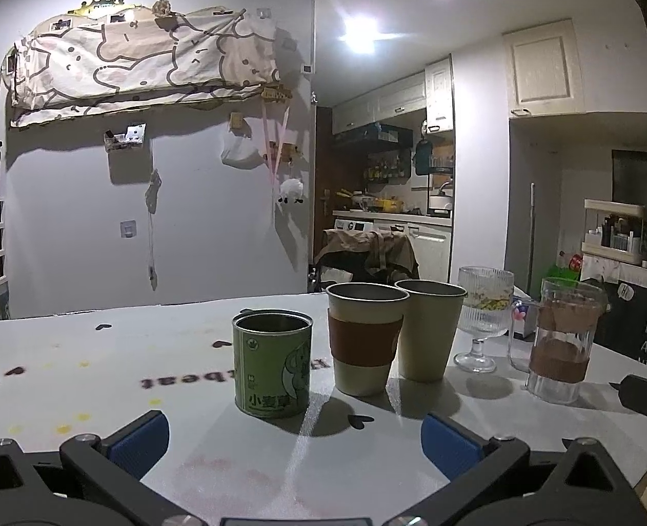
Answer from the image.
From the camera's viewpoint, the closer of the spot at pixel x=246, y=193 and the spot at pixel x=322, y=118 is the spot at pixel x=246, y=193.
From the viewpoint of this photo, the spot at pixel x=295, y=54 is 1.29m away.
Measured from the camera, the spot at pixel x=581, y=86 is 1.25m away.
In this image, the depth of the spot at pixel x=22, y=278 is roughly 1.00m.
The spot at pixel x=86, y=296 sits 1.10m from the camera.
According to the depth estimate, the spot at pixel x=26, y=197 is 0.97m from the camera.
